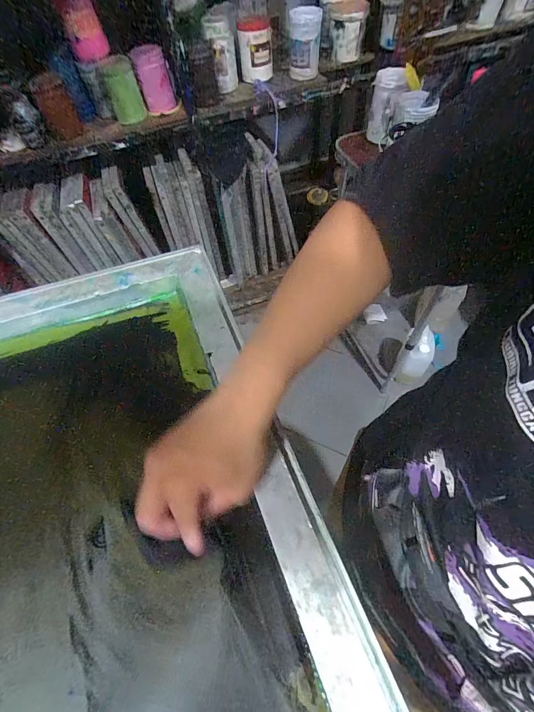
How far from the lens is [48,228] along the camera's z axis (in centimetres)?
108.6

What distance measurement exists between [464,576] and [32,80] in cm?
132.1

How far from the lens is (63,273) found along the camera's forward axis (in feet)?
4.00

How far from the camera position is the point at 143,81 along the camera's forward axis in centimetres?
102.8

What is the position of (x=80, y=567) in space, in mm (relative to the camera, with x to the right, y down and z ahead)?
(-138, 157, 249)

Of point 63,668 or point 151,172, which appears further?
point 151,172

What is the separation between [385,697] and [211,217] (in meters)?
1.36

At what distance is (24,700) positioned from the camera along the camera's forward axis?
211 mm

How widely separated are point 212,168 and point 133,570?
1.20m

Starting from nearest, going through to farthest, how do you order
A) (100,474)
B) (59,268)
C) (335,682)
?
(335,682)
(100,474)
(59,268)

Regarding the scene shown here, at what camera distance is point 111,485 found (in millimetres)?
278

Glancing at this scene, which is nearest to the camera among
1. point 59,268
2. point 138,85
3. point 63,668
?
point 63,668

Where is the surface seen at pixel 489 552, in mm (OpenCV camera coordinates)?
(118, 104, 178)

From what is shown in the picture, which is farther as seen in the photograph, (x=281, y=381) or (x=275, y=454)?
(x=275, y=454)

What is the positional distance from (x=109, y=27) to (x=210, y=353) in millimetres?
1137

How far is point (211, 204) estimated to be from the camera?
125.4 cm

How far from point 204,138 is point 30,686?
1.26 meters

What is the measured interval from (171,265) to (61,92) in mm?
951

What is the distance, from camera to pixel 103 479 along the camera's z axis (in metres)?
0.28

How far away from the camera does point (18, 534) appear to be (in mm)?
262

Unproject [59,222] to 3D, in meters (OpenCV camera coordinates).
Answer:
(-0.666, -0.426, 1.073)

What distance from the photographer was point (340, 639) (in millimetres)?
206
